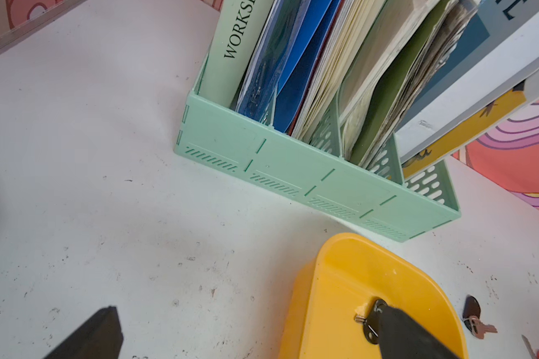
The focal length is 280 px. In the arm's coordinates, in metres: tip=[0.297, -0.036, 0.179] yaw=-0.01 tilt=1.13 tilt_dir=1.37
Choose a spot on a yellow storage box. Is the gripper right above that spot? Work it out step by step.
Yellow storage box: pixel (333, 352)
Where the gripper would land: (168, 357)
Offset right in the image ≈ 0.158 m
Offset up in the image ≈ 0.007 m
Image right, in the arm's axes = (cos(yaw), sin(yaw)) = (cos(-0.01), sin(-0.01)) = (1.000, -0.010)
Image up, in the arm's axes = (-sin(yaw), cos(yaw)) = (0.010, 1.000)
Move = offset right * image right + offset up * image up = 0.158 * (1.000, -0.010) + 0.007 * (0.010, 1.000) = (0.158, 0.005) m
Target = tip + move = (0.297, -0.036) + (0.158, 0.005) = (0.455, -0.031) m
Distance to move = sqrt(0.158^2 + 0.005^2) = 0.158 m
Lined up (within 0.02 m)? 0.158 >= 0.02, so no
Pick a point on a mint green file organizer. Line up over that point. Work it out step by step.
Mint green file organizer: pixel (317, 181)
Where the gripper would land: (168, 357)
Offset right in the image ≈ 0.129 m
Offset up in the image ≈ 0.155 m
Image right, in the arm's axes = (cos(yaw), sin(yaw)) = (cos(-0.01), sin(-0.01)) = (1.000, -0.010)
Image up, in the arm's axes = (-sin(yaw), cos(yaw)) = (0.010, 1.000)
Move = offset right * image right + offset up * image up = 0.129 * (1.000, -0.010) + 0.155 * (0.010, 1.000) = (0.131, 0.154) m
Target = tip + move = (0.297, -0.036) + (0.131, 0.154) = (0.428, 0.118) m
Distance to move = sqrt(0.131^2 + 0.154^2) = 0.202 m
Lined up before the move (within 0.02 m)? 0.202 >= 0.02, so no
